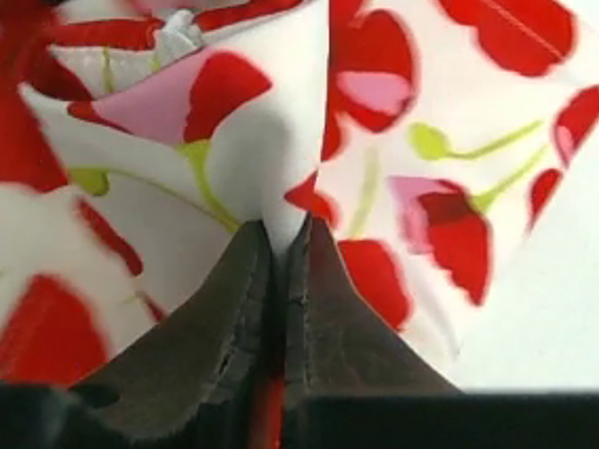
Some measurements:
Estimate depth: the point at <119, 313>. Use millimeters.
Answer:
I'd estimate 224 millimeters.
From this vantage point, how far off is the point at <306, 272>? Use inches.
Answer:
The camera is 4.5 inches from the point at <306, 272>.
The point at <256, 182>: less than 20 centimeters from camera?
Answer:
Yes.
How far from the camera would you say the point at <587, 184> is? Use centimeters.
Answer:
Depth: 27.7 centimeters.
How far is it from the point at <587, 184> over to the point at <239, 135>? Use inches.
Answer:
Roughly 6.6 inches.
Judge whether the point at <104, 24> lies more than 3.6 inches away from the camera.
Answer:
Yes.
